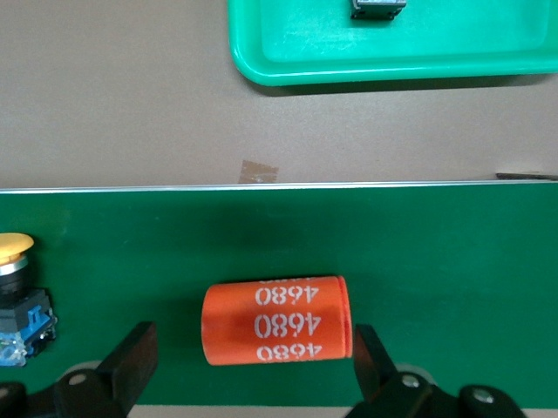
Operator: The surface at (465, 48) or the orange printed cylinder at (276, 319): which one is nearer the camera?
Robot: orange printed cylinder at (276, 319)
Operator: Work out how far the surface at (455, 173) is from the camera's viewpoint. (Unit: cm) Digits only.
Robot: 27
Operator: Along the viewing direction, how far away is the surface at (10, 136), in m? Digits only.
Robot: 0.28
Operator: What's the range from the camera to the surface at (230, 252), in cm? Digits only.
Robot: 21
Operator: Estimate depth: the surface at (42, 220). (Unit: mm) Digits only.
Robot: 213
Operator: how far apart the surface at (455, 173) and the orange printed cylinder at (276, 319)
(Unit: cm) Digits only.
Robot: 19
